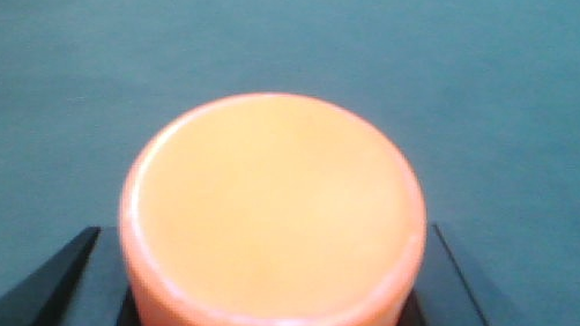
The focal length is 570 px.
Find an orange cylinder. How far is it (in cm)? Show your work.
Location: (273, 230)
Endpoints: (123, 247), (424, 247)
Apparent size = 424 - 123 = 301 px
Physical size ≈ 4.5 cm
Depth = focal length × physical size / apparent size = 570 × 4.5 / 301 = 8.5 cm
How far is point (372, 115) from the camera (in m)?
0.571
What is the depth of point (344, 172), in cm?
9.6
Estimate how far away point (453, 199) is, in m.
0.490
